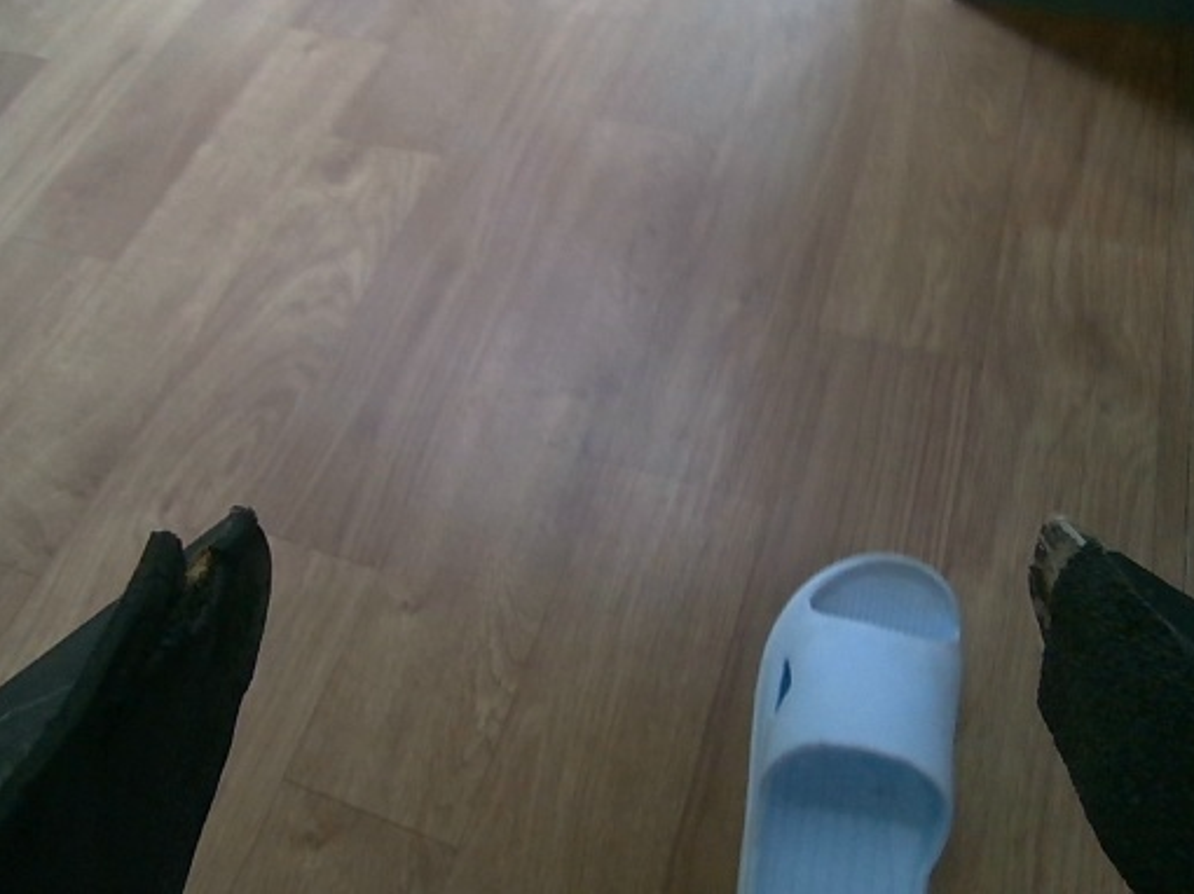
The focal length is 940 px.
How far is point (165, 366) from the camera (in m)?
0.662
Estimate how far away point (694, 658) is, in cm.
50.6
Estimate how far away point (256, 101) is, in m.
0.788
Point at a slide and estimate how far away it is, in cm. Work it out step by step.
Location: (862, 719)
Endpoints: (752, 717), (952, 736)
Size in the image = √((952 − 752)² + (736 − 717)²) = 201 px
Real size ≈ 9.1 cm
Depth = focal length × real size ÷ size in the image = 940 × 9.1 ÷ 201 = 42.6 cm
